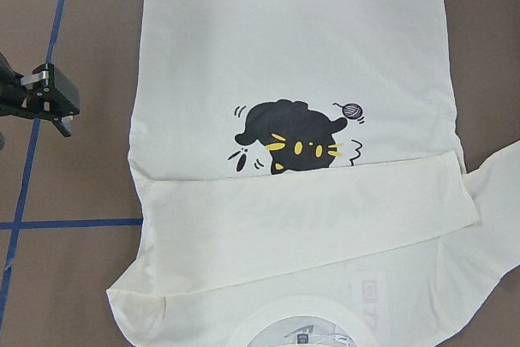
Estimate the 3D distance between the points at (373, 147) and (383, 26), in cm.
21.9
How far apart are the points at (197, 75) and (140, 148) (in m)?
0.143
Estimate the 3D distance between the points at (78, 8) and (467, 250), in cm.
72.2
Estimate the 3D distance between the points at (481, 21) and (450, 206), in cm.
34.0
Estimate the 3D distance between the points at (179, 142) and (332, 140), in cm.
22.5
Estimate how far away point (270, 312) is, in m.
0.774
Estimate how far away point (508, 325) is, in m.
0.784
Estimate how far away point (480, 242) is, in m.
0.811
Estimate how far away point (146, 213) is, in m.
0.812
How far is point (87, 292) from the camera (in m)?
0.779
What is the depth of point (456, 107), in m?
0.916
